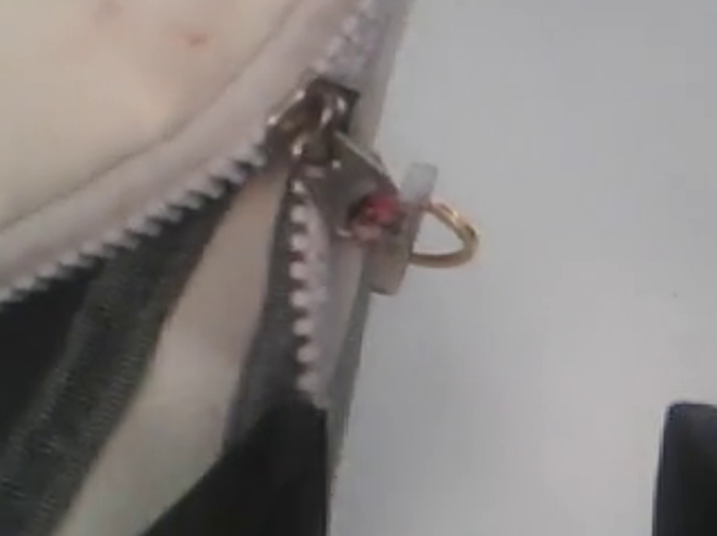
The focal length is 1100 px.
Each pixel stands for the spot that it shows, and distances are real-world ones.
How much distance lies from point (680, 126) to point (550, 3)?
0.065 meters

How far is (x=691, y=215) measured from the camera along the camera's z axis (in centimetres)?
36.4

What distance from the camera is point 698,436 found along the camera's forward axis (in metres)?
0.105

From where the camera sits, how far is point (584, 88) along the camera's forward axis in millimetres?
356

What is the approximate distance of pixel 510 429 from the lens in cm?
28.9

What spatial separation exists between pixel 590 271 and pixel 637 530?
75 millimetres

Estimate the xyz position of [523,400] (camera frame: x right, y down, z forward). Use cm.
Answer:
(4.4, 3.6, 29.6)

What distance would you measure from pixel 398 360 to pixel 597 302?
7.8cm

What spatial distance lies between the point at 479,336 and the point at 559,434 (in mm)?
35

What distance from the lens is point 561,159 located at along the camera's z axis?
0.337m

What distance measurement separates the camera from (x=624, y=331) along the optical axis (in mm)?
326

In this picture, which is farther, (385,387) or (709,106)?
(709,106)

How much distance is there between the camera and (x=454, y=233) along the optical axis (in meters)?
0.304

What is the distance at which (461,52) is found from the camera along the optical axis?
330 mm

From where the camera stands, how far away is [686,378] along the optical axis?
335mm

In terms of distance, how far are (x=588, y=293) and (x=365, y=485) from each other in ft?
0.331

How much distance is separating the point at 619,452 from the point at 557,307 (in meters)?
0.044

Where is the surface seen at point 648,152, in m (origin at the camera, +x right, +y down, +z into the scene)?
(0.098, -0.039, 0.363)

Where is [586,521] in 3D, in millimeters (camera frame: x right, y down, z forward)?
(61, 67, 294)
